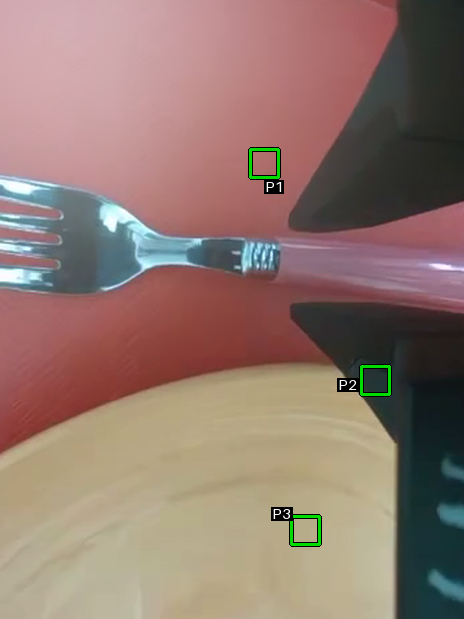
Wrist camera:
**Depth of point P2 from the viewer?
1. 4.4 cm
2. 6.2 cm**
2

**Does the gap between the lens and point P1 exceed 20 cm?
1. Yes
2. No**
2

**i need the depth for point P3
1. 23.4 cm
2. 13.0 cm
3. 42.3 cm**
2

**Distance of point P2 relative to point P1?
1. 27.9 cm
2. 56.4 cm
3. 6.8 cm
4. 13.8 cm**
3

